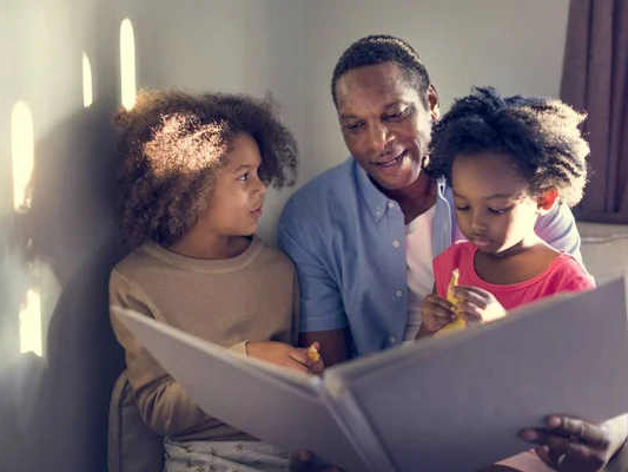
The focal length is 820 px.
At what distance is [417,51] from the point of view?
2.27m

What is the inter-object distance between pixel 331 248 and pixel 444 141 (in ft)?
1.25

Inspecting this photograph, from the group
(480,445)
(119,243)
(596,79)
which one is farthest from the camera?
(596,79)

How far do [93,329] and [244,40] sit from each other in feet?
2.73

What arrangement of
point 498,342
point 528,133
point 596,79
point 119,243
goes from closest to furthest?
point 498,342 → point 528,133 → point 119,243 → point 596,79

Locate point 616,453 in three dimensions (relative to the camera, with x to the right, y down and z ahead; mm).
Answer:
(565, 406, 1521)

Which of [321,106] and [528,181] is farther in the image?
[321,106]

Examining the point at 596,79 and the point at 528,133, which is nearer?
the point at 528,133

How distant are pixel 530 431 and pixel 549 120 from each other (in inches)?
22.9

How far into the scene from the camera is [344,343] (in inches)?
69.9

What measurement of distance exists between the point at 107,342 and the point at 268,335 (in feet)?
1.04

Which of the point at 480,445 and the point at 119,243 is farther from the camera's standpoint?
the point at 119,243

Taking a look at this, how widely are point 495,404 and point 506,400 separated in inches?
0.5

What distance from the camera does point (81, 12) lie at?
1.43 m

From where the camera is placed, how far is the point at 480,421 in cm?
104

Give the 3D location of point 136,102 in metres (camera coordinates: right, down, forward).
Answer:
(-0.34, -0.25, 1.56)

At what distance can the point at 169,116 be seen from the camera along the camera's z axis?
4.95ft

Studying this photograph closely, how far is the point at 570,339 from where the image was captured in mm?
937

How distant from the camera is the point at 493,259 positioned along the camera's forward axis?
1485 mm

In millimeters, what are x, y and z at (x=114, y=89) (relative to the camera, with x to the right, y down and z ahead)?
(-381, -281, 1568)

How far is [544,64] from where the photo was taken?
2.20 meters

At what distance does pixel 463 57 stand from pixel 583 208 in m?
0.52

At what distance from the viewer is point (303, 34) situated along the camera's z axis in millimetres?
2303
